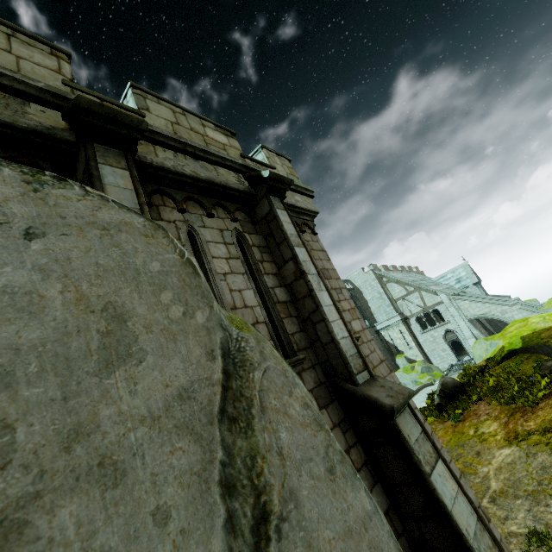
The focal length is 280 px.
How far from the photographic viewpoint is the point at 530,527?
6.26 m

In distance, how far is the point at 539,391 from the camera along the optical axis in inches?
353

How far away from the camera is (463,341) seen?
2881 centimetres

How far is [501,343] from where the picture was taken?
41.8ft

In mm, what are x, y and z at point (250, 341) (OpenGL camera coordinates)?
(-157, -401, -1698)

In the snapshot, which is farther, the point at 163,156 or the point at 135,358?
the point at 163,156

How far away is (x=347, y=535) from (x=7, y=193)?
7.38 feet

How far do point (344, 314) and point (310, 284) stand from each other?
5.42 ft

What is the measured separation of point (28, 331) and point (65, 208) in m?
0.65

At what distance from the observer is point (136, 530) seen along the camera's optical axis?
0.93m

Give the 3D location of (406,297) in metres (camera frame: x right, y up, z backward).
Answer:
(15.42, -2.49, -32.56)

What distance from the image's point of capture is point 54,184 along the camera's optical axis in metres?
1.41

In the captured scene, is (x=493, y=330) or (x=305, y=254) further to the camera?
(x=493, y=330)

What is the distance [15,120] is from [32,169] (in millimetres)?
2637

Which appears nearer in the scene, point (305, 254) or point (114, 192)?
point (114, 192)

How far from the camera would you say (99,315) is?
1199mm

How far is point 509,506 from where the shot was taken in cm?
698

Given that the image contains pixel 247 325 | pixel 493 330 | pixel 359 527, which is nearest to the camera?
pixel 359 527

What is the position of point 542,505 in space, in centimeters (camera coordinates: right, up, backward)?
(627, -541, -650)

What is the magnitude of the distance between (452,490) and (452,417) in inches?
387

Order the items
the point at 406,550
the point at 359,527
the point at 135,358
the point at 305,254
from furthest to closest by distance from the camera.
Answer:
the point at 305,254 > the point at 406,550 > the point at 359,527 > the point at 135,358

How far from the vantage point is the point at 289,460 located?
1.38m

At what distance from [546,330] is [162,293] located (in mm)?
15342
